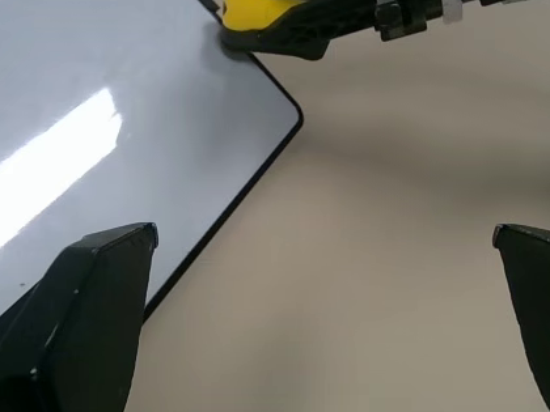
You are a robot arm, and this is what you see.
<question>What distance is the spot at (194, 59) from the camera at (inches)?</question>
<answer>11.7 inches.</answer>
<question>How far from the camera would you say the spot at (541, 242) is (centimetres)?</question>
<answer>8.7 centimetres.</answer>
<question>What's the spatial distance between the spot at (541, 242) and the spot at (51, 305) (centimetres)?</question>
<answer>7.7 centimetres.</answer>
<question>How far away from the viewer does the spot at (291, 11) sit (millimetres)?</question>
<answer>277 millimetres.</answer>
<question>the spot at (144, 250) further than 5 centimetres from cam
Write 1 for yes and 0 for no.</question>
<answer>1</answer>
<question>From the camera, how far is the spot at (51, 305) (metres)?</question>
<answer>0.066 metres.</answer>
